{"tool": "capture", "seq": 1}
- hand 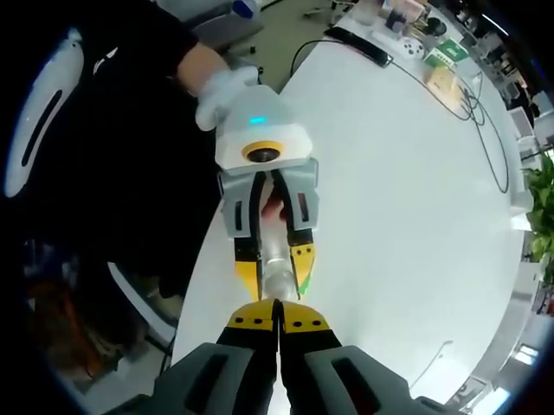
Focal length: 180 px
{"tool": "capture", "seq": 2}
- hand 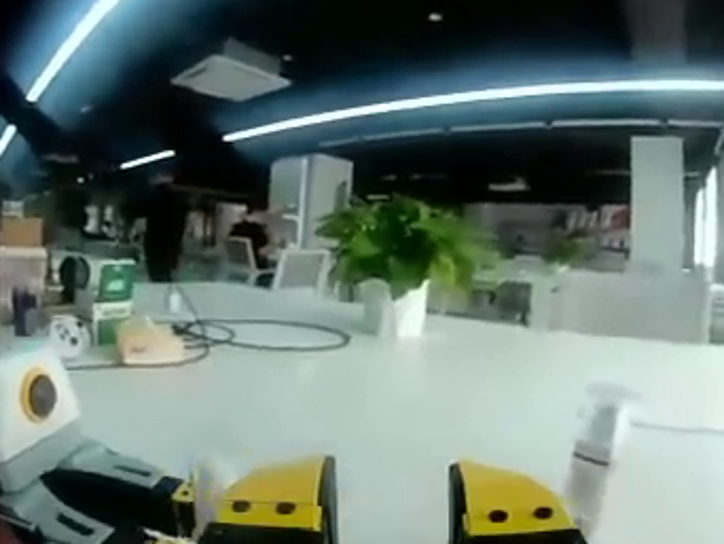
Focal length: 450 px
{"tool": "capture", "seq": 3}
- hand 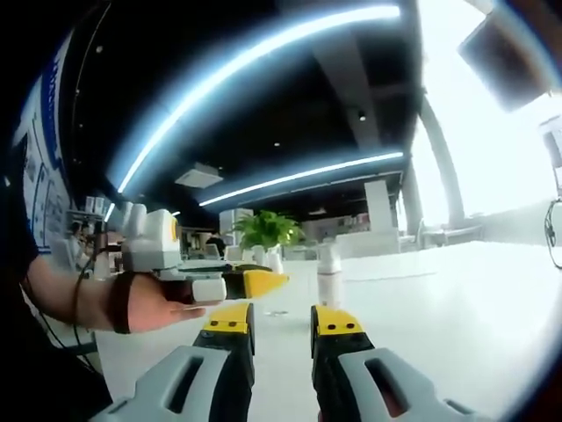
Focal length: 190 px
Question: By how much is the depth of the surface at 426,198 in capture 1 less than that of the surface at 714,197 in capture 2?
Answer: 355.3 cm

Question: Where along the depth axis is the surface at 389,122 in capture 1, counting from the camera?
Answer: ~24.8 cm

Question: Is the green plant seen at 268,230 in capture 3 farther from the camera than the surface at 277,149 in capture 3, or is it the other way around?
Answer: the surface at 277,149 in capture 3

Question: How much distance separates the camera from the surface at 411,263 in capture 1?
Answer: ~23.5 cm

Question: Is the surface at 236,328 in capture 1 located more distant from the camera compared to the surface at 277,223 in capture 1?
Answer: no

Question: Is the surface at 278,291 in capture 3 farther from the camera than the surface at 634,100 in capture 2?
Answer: no

